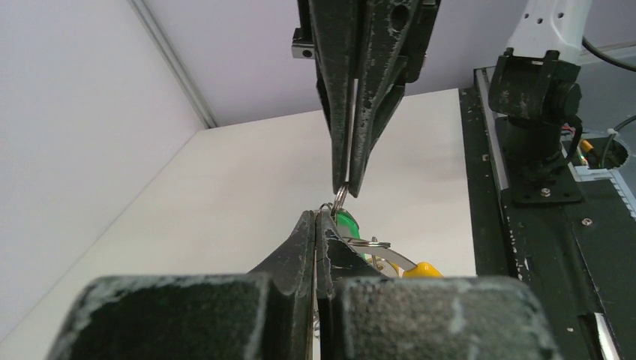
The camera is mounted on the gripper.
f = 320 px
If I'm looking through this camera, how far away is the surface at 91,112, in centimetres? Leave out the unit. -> 66.6
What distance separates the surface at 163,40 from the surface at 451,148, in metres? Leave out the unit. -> 0.748
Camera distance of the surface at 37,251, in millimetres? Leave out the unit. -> 570
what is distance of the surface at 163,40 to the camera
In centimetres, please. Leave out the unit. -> 81.9
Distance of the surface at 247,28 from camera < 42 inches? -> yes
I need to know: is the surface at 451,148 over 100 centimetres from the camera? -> no
